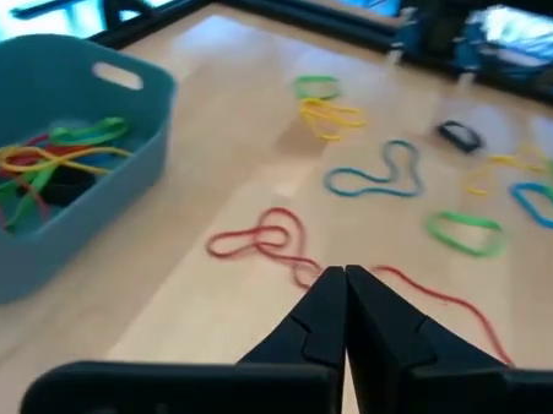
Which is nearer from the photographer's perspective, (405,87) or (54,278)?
(54,278)

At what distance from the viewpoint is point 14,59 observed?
0.32 m

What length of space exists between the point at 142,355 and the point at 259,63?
409 mm

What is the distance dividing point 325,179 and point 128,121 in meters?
0.19

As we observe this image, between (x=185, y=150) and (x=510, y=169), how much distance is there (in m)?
0.35

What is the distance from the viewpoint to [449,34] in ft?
1.81

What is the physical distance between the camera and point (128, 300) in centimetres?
26.2

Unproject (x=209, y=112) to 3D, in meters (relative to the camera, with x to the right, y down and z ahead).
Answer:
(-0.072, -0.102, 0.433)

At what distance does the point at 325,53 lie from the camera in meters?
0.57

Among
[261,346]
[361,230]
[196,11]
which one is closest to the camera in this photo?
[261,346]

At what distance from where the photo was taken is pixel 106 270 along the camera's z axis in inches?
10.91

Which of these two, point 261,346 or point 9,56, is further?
point 9,56

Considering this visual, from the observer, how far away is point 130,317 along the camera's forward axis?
253 millimetres

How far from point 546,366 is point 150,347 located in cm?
26.3

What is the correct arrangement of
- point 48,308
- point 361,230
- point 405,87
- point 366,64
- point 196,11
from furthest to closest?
point 196,11, point 366,64, point 405,87, point 361,230, point 48,308

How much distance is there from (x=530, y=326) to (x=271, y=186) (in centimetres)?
23.3

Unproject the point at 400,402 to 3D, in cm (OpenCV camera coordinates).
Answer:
(1.9, 3.0, 6.0)

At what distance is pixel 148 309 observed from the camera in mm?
259

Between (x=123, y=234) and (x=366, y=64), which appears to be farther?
(x=366, y=64)

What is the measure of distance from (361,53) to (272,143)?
0.938 feet

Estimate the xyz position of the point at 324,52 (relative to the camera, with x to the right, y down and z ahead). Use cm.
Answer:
(7.0, -22.6, 57.9)

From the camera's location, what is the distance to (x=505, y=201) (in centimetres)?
38.3

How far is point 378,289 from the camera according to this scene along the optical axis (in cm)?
8.7
